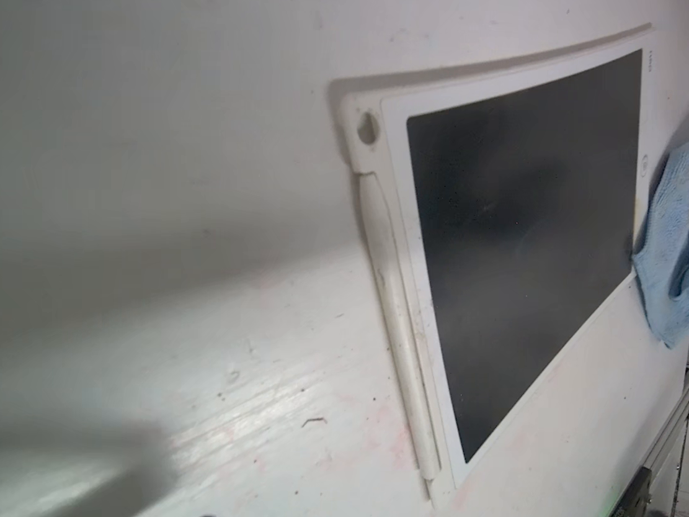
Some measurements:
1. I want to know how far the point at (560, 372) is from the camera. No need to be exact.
~9 inches
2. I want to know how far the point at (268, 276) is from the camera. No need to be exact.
~5 inches
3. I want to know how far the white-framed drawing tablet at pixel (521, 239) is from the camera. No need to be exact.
~7 inches
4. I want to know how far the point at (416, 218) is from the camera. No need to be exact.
~6 inches
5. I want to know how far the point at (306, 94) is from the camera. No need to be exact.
~5 inches
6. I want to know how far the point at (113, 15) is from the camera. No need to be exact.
~4 inches
